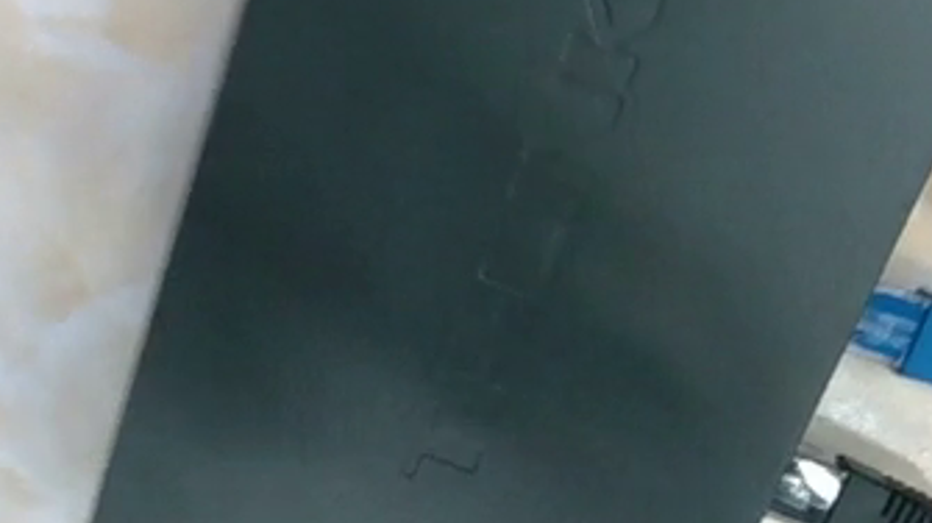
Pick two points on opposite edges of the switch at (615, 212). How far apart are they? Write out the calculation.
Physical size ≈ 9.8 cm
Edges: (223, 69), (863, 303)
Size in the image = √((863 − 223)² + (303 − 69)²) = 681 px
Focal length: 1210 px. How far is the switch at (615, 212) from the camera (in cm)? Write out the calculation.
Distance = focal length × physical size / size in the image = 1210 × 9.8 / 681 = 17.4 cm
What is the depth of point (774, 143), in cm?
16.8
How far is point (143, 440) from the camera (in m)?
0.187
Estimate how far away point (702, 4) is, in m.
0.163
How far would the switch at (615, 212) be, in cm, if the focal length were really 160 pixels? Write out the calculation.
Distance = focal length × physical size / size in the image = 160 × 9.8 / 681 = 2.3 cm
